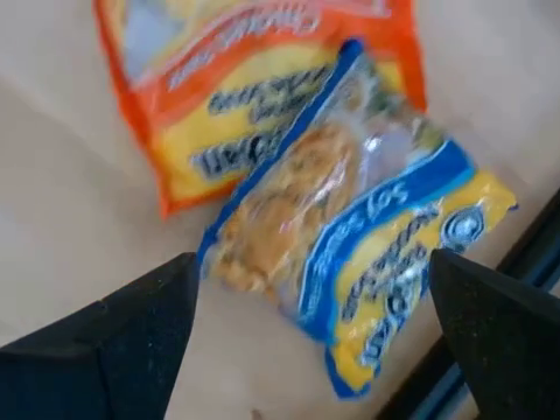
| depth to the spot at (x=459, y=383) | 8.1 inches. |
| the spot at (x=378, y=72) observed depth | 6.1 inches. |
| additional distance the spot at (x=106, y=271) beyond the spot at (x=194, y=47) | 1.2 inches. |
